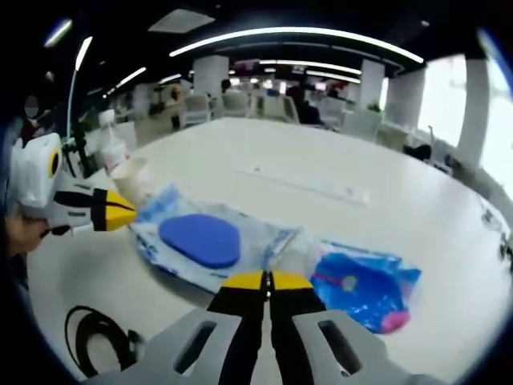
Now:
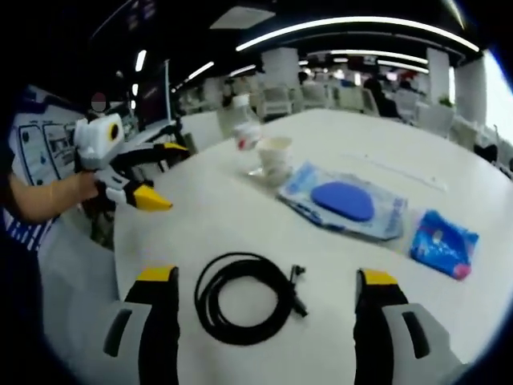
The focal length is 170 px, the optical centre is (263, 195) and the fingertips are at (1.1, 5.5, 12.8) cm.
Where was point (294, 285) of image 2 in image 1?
[135, 354]
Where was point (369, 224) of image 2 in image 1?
[228, 273]
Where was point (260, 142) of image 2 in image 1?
[120, 165]
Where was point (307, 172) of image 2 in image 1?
[169, 200]
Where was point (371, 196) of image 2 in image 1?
[241, 231]
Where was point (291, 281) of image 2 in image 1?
[129, 347]
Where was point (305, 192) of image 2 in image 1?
[154, 224]
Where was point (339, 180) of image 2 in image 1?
[203, 213]
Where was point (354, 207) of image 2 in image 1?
[212, 248]
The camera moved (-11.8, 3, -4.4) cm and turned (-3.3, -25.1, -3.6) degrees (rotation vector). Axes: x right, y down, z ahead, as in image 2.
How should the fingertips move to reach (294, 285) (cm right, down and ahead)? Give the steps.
Same point in image 1: (135, 354)
Lens distortion: too large to triangulate
Depth ≈ 15.9 cm
Right of the camera ≈ 3.2 cm
Down from the camera ≈ 9.4 cm
Offset = (right, down, depth) − fingertips = (3.2, 9.4, 15.9) − (1.1, 5.5, 12.8) = (2.1, 3.9, 3.1) cm
Between the fingers? no
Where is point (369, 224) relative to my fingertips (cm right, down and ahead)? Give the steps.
Same point in image 1: (228, 273)
Lens distortion: too large to triangulate
Depth ≈ 20.7 cm
Right of the camera ≈ 15.0 cm
Down from the camera ≈ 4.1 cm
Offset = (right, down, depth) − fingertips = (15.0, 4.1, 20.7) − (1.1, 5.5, 12.8) = (13.9, -1.4, 7.9) cm
Between the fingers? no
